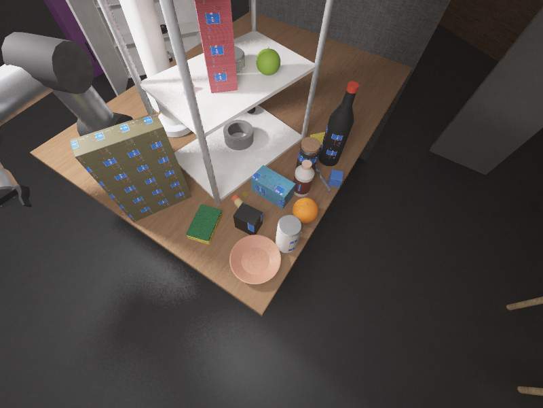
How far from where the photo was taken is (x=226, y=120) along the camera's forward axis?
625 millimetres

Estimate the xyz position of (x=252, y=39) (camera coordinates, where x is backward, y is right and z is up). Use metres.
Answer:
(-0.824, -0.062, 0.525)

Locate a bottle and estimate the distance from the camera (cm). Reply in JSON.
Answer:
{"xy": [303, 178], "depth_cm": 78.8}

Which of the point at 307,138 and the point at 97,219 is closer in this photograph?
the point at 307,138

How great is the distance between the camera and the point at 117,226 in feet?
5.068

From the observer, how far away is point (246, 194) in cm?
86.4

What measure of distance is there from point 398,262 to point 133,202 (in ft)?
4.621

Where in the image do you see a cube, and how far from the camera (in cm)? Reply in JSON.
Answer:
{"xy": [335, 178], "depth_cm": 86.7}

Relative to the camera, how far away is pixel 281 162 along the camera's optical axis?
0.945 m

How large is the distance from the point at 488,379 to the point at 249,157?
150.8 cm

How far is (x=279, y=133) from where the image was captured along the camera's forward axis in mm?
1007

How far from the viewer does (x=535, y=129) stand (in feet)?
4.978

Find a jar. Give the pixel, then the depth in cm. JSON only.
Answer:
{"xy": [309, 151], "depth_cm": 80.0}

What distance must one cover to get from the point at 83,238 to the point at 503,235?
254.4 centimetres

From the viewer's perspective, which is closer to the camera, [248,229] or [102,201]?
[248,229]

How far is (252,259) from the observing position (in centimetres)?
74.6

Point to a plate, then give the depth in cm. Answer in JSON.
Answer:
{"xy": [255, 259], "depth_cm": 74.7}

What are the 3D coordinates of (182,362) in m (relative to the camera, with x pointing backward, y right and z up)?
(-1.203, -0.412, -0.734)

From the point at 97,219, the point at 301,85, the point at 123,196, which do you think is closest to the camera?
the point at 123,196

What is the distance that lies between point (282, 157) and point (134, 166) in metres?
0.502

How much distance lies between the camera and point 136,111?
1.055 metres
